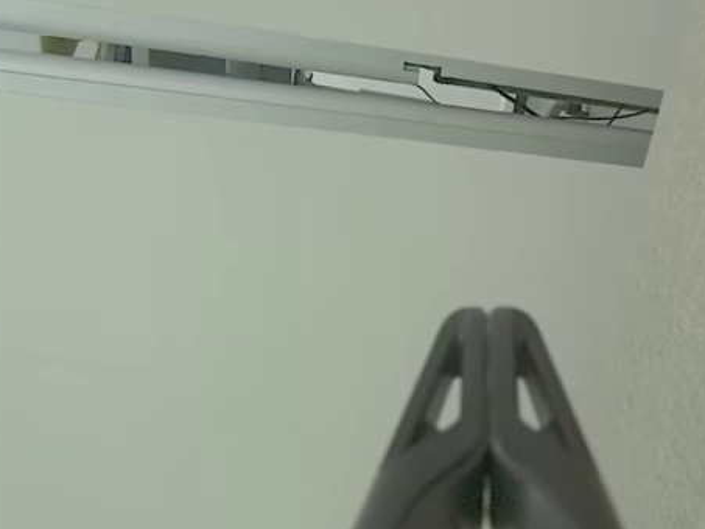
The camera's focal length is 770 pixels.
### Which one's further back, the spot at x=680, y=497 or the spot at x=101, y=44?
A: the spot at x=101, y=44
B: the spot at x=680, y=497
A: the spot at x=101, y=44

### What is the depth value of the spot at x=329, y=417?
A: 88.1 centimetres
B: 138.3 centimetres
A: 88.1 centimetres

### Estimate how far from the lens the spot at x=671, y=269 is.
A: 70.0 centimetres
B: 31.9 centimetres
B: 31.9 centimetres

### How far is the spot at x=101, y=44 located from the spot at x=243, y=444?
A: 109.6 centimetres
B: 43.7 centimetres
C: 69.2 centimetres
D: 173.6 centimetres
B: 43.7 centimetres

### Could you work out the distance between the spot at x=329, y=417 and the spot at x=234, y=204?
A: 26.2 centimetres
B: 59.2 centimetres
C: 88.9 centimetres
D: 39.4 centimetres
A: 26.2 centimetres

